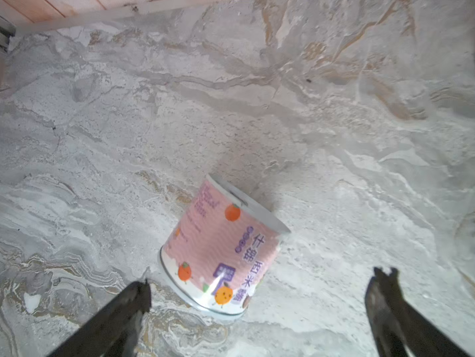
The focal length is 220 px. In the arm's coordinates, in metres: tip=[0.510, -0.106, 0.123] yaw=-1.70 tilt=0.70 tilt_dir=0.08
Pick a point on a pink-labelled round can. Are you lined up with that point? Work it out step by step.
Pink-labelled round can: at (219, 252)
Going straight down, the gripper lands at: (266, 266)
Offset right in the picture ≈ -0.026 m
Offset up in the picture ≈ 0.011 m
Picture right, in the arm's axes = (cos(yaw), sin(yaw)) = (cos(-1.70), sin(-1.70)) = (-0.129, -0.992)
Picture up, in the arm's axes = (-sin(yaw), cos(yaw)) = (0.992, -0.129)
Move = offset right × picture right + offset up × picture up = -0.026 × (-0.129, -0.992) + 0.011 × (0.992, -0.129) = (0.014, 0.024) m
Target = tip + move = (0.510, -0.106) + (0.014, 0.024) = (0.524, -0.082) m
Distance to move = √(0.014² + 0.024²) = 0.028 m
Lined up (within 0.02 m)? 0.028 ≥ 0.02, so no
